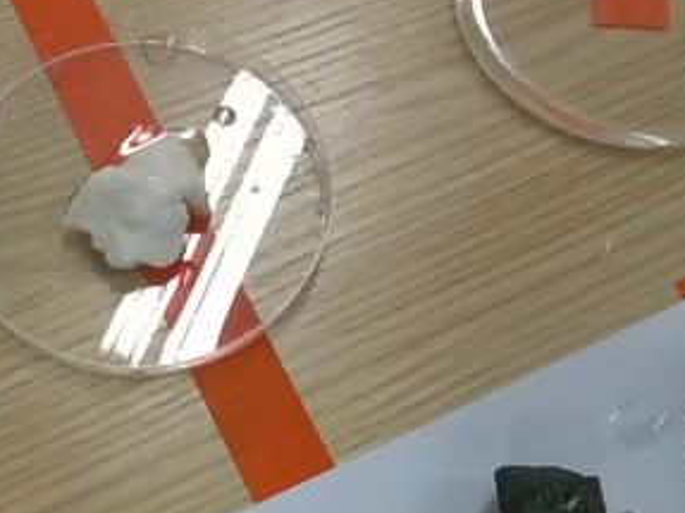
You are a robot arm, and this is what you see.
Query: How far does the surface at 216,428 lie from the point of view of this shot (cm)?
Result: About 20.5 centimetres.
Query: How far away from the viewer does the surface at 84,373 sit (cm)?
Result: About 20.5 centimetres.
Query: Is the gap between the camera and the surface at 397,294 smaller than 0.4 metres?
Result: Yes.
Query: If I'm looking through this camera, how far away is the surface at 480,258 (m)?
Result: About 0.234 metres.
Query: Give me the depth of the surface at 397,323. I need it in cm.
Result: About 22.3 centimetres.
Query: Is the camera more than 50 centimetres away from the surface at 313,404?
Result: No.
